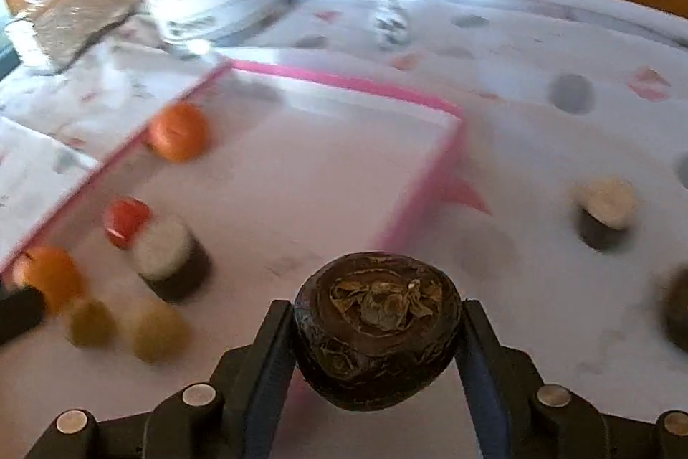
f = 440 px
To nest the dark wrinkled round fruit at (378, 331) onto the cut chunk, which horizontal direction must the dark wrinkled round fruit at (378, 331) move as the camera sees it: left or right?
A. right
B. left
A. right
If someone denied that the dark wrinkled round fruit at (378, 331) is farther from the camera than the cut chunk, would they be wrong or right?
A. wrong
B. right
B. right
If this photo were flipped left-to-right, would the dark wrinkled round fruit at (378, 331) appear to the right or left of the cut chunk?
A. right
B. left
A. right
With fake shallow focus locked on the nearest part of the scene, which of the dark wrinkled round fruit at (378, 331) or the cut chunk would look crisper?
A. the cut chunk
B. the dark wrinkled round fruit
B. the dark wrinkled round fruit
